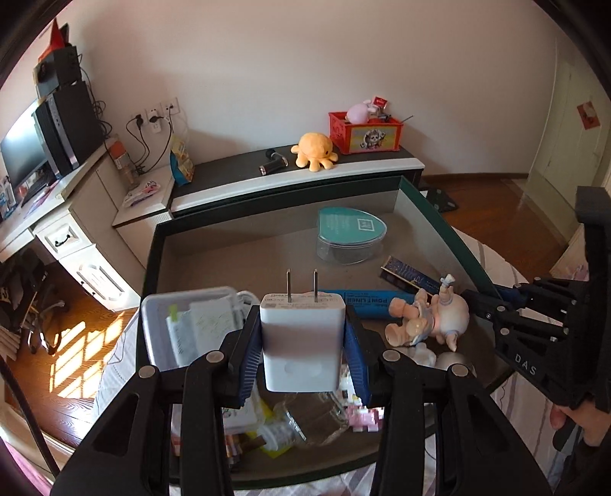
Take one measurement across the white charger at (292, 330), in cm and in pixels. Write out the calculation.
Real size: about 3.6 cm
Opposite edges: (262, 330), (343, 330)
Apparent size = 343 - 262 = 81 px
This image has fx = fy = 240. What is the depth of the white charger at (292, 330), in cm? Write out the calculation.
Distance from the camera = focal length * real size / apparent size = 240 * 3.6 / 81 = 10.7 cm
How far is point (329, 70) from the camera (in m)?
0.885
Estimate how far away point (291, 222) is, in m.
0.252
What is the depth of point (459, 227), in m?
1.245
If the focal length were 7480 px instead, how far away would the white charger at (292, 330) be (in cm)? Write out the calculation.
Distance from the camera = focal length * real size / apparent size = 7480 * 3.6 / 81 = 332.4 cm
